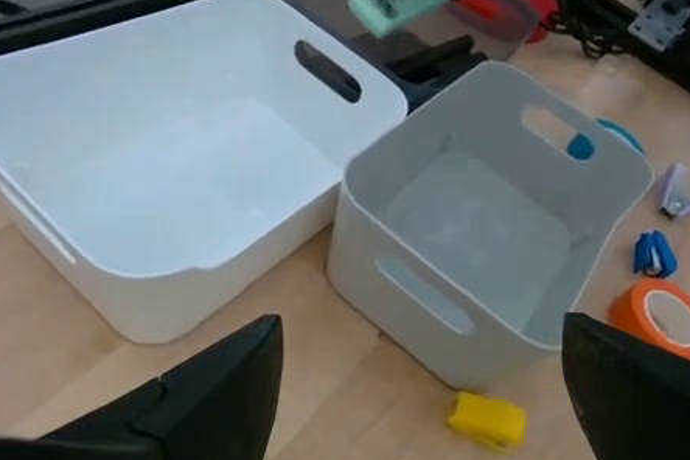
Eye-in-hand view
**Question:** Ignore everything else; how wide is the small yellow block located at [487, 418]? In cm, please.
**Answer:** Around 2.5 centimeters, I'd say.

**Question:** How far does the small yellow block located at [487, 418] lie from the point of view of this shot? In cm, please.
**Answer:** Roughly 26.0 centimeters.

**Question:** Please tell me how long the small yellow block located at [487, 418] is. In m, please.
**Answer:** It comes to about 0.037 meters.

